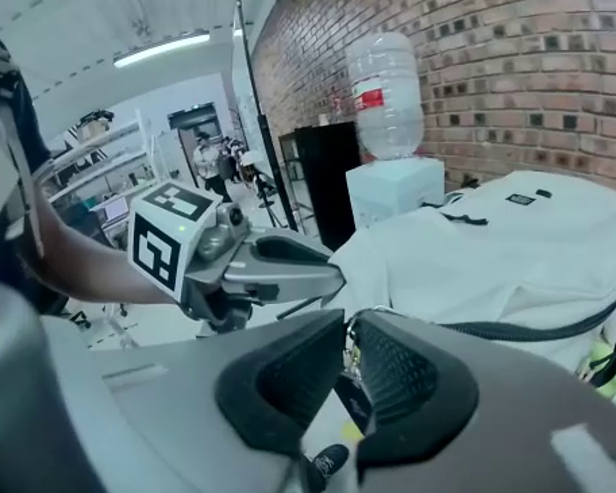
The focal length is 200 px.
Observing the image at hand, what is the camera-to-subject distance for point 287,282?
0.172 meters

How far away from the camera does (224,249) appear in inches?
7.19

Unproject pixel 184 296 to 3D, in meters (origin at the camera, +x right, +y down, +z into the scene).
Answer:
(-0.103, 0.043, 0.166)

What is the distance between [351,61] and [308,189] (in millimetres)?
726

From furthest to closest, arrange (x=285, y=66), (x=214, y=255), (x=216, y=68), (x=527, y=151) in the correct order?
(x=216, y=68), (x=285, y=66), (x=527, y=151), (x=214, y=255)

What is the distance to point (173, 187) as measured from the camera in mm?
183

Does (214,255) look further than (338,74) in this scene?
No

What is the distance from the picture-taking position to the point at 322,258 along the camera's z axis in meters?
0.206

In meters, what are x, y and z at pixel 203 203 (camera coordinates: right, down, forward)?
(-0.099, -0.037, 0.185)

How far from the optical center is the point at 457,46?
37.0 cm

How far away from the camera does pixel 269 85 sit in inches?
83.60

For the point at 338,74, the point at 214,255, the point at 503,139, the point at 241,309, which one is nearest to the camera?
the point at 214,255

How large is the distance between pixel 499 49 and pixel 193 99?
4.364m

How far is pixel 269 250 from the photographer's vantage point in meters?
0.220

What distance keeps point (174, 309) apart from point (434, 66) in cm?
250.4

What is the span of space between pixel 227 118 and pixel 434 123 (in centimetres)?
393.7

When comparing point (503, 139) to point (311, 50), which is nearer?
point (503, 139)

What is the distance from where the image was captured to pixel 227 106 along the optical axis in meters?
3.263

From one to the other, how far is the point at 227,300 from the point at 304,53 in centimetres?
182.5

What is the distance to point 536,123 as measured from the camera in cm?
29.3

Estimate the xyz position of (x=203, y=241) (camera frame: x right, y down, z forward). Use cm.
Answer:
(-8.8, -0.3, 17.1)

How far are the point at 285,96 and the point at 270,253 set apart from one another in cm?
227.9

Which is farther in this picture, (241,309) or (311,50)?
(311,50)
